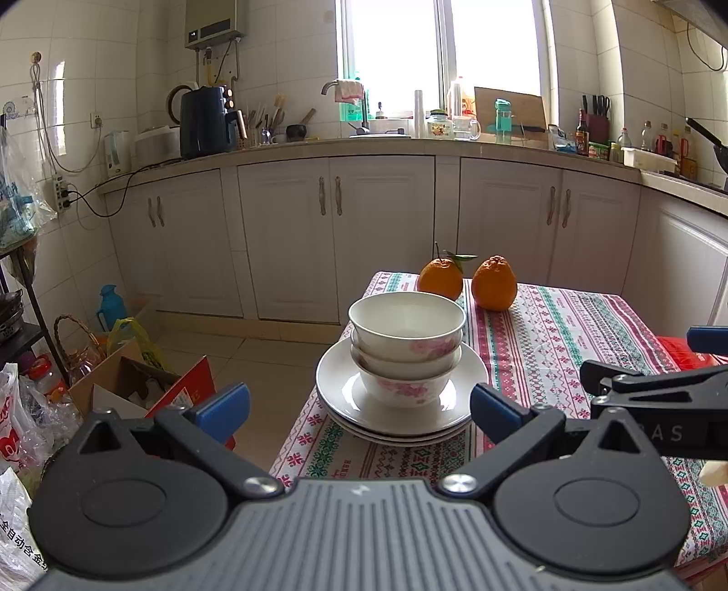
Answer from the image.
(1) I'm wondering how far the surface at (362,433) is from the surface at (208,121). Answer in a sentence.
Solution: That's roughly 134.8 centimeters.
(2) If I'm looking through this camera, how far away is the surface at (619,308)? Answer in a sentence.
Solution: The camera is 54.8 centimeters from the surface at (619,308).
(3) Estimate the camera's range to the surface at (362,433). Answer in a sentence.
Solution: It's about 29.6 centimeters away.
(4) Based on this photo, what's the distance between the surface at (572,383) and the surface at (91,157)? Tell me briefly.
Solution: Around 198.3 centimeters, point to point.
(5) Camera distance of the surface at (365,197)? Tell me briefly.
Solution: Roughly 116.3 centimeters.
